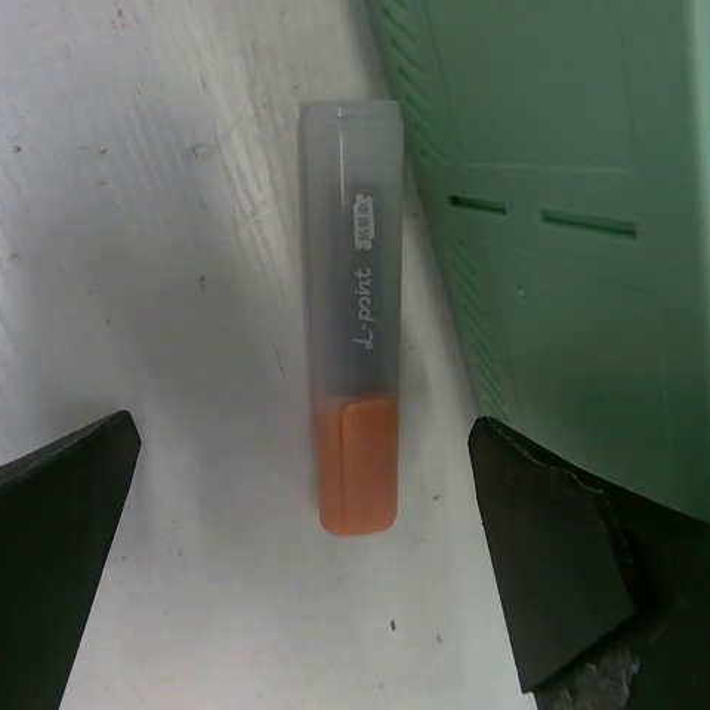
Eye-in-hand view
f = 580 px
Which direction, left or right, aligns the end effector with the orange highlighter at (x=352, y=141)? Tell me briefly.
Right.
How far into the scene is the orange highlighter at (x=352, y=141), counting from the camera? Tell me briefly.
It's about 137mm away.
